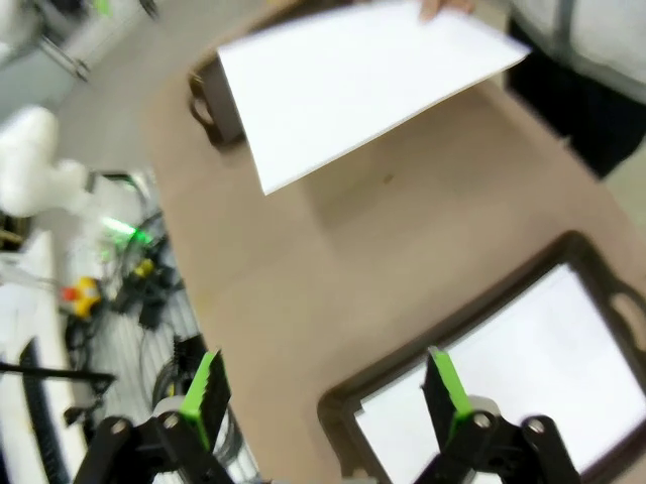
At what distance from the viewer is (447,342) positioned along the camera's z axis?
403 millimetres

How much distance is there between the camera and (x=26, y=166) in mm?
526

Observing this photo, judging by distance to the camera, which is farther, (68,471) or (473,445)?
(68,471)

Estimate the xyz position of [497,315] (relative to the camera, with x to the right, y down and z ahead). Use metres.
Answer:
(0.200, 0.072, 0.390)

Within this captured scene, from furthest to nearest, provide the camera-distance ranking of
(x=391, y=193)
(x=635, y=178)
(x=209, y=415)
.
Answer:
(x=635, y=178), (x=391, y=193), (x=209, y=415)

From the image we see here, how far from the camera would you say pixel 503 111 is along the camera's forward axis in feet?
1.53

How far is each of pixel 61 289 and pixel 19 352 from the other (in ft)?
0.92

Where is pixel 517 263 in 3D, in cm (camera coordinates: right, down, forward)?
(23.3, 1.3, 40.2)

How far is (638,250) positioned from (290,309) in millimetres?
482

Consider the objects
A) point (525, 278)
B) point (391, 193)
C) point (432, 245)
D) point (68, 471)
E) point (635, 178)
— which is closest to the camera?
point (525, 278)

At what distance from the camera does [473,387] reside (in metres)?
0.38

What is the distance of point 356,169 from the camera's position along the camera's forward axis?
0.52 meters

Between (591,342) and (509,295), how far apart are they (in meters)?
0.12

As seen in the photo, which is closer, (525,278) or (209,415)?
(209,415)

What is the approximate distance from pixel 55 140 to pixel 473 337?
2.863 feet

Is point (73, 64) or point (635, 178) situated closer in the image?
point (635, 178)

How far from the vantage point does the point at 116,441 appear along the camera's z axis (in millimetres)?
79

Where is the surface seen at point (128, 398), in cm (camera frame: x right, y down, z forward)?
(-45.9, 33.9, 71.4)

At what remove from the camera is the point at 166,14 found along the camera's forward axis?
2.87 meters

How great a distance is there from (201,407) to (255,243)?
0.45 metres

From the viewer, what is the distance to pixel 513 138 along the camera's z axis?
0.45 m

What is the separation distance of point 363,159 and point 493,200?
0.19m

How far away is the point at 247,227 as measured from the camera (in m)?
0.56
